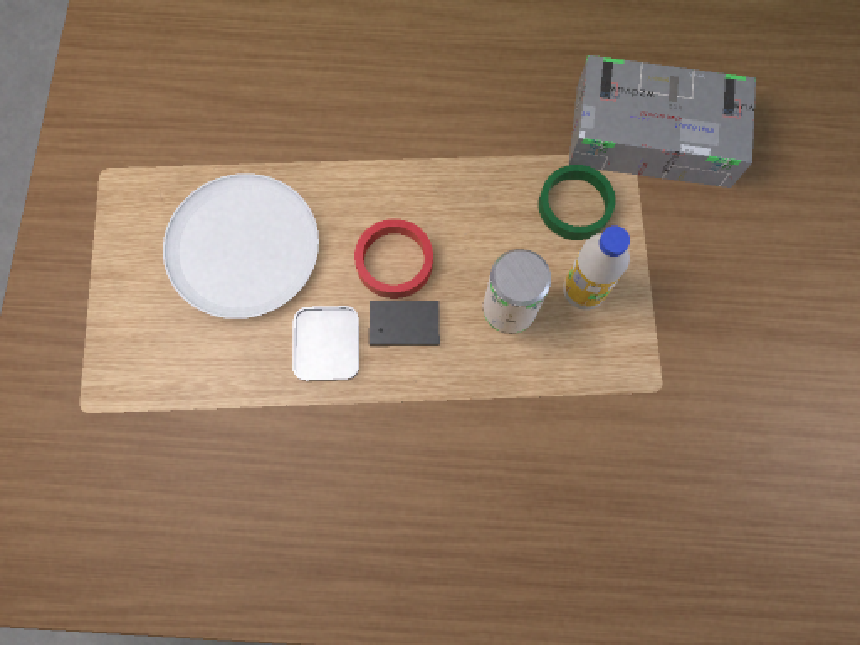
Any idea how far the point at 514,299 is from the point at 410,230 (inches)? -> 7.6
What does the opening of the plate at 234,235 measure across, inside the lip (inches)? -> 7.4
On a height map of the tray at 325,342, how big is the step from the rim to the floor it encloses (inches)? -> 0.3
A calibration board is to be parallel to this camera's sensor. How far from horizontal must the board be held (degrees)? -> 16
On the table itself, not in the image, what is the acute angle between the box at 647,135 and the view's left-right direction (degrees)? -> 9
